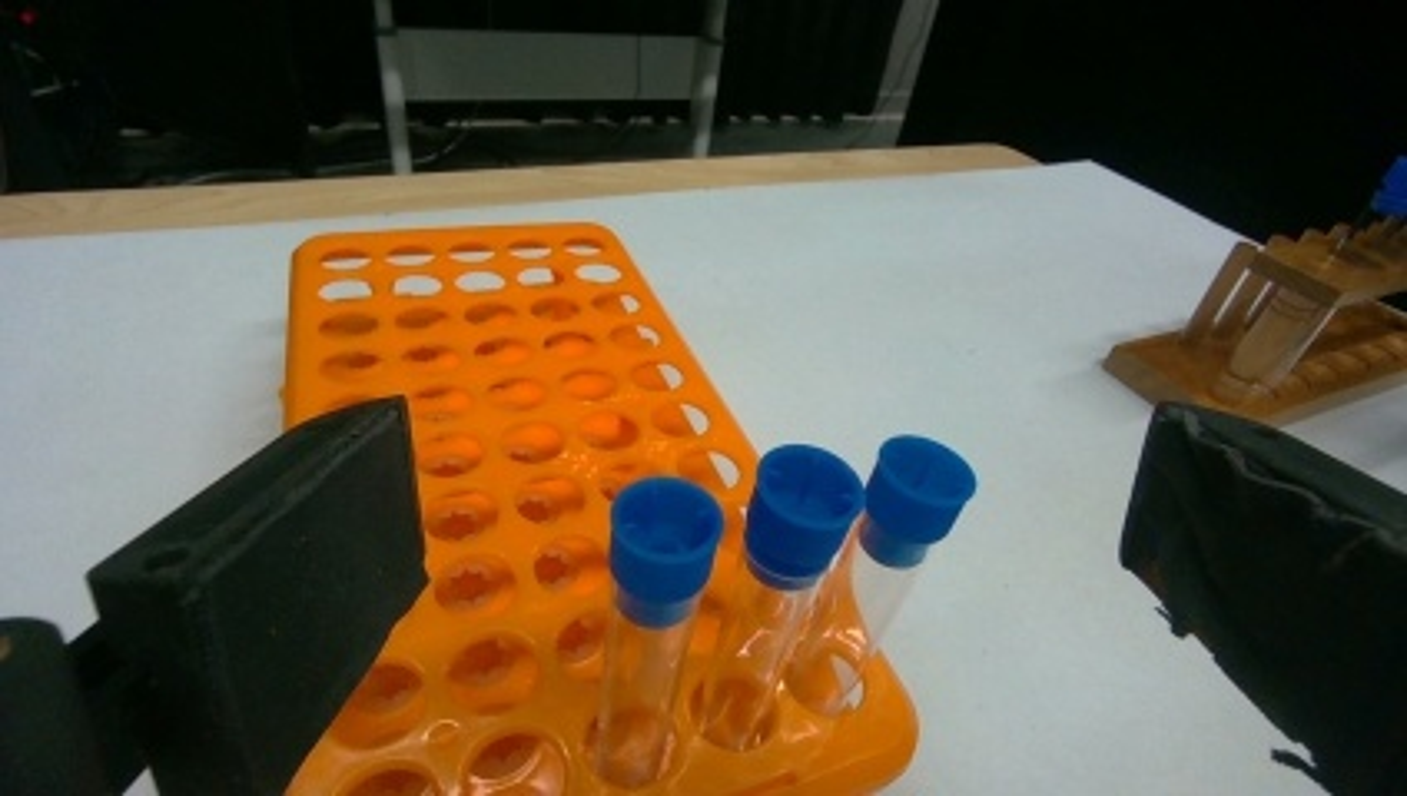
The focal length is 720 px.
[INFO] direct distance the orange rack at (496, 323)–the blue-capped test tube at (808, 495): 18 centimeters
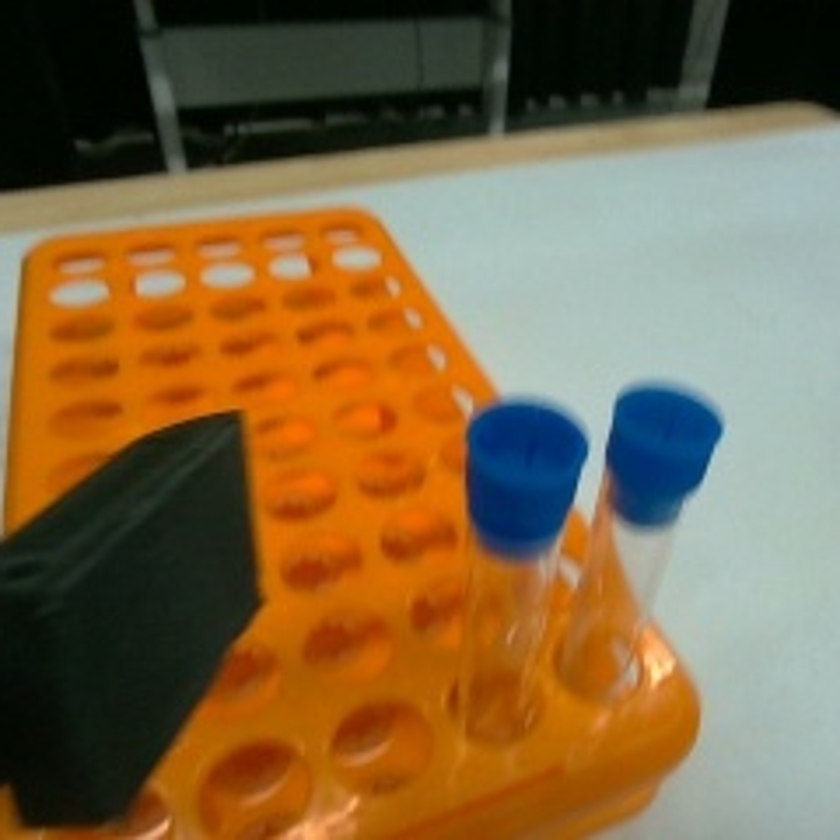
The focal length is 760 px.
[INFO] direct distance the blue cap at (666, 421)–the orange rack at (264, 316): 17 centimeters
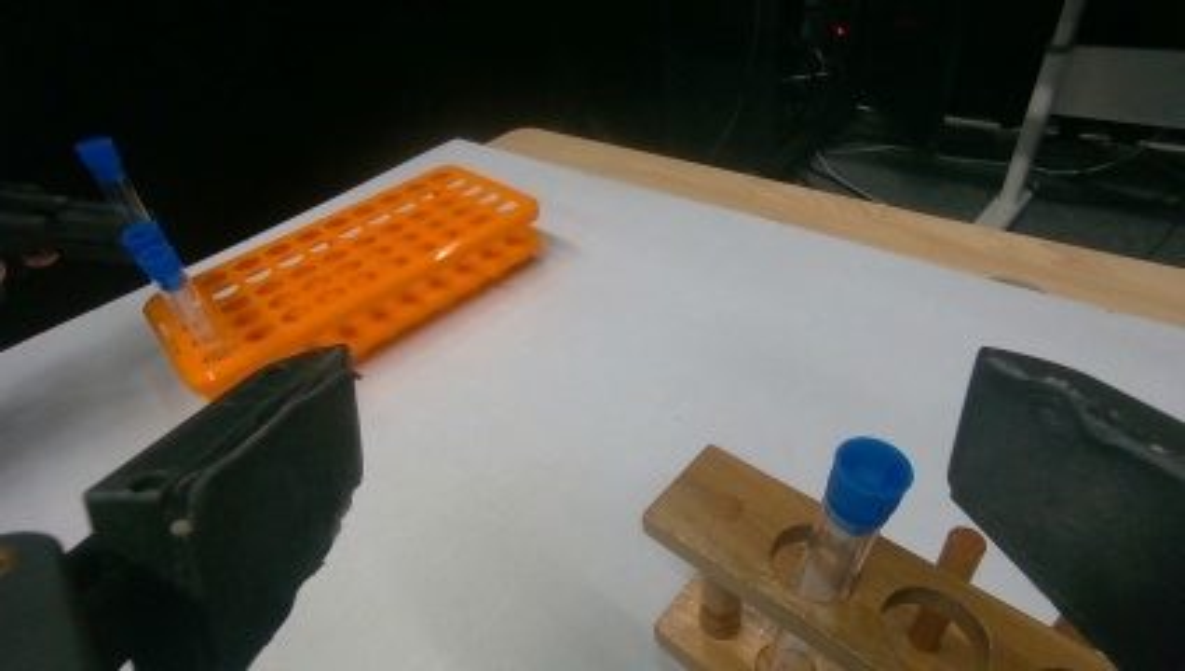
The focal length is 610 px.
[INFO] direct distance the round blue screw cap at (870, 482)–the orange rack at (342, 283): 33 centimeters
